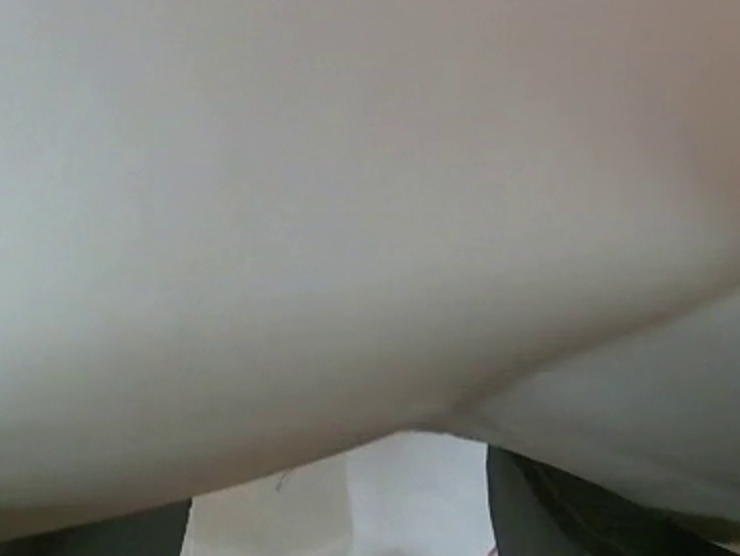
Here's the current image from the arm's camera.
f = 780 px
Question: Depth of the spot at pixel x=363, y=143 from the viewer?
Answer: 6.8 centimeters

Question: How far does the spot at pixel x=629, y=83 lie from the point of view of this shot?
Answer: 7.0 centimeters

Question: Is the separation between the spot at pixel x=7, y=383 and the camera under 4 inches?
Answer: Yes

